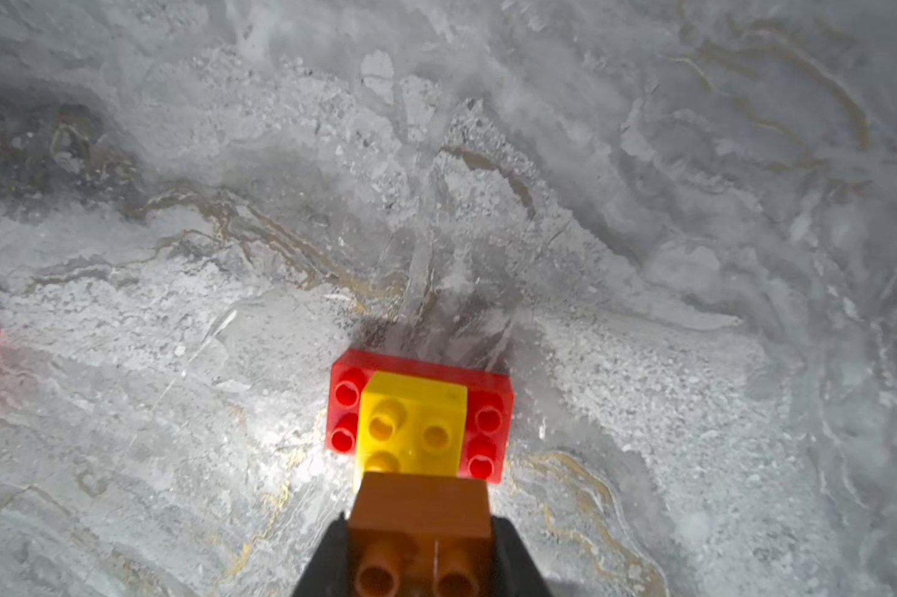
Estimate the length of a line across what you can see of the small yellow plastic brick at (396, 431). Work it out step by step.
Actual span ≈ 3.2 cm
Opposite edges: (357, 428), (462, 437)
Span in pixels = √((462 - 357)² + (437 - 428)²) = 105 px
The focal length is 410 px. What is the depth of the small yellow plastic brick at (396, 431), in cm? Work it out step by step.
Depth = focal length · actual span / span in pixels = 410 · 3.2 / 105 = 12.5 cm
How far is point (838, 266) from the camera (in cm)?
14.0
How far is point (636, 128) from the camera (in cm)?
14.0
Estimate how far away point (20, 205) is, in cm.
16.8
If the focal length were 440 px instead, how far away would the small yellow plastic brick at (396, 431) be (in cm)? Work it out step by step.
Depth = focal length · actual span / span in pixels = 440 · 3.2 / 105 = 13.4 cm
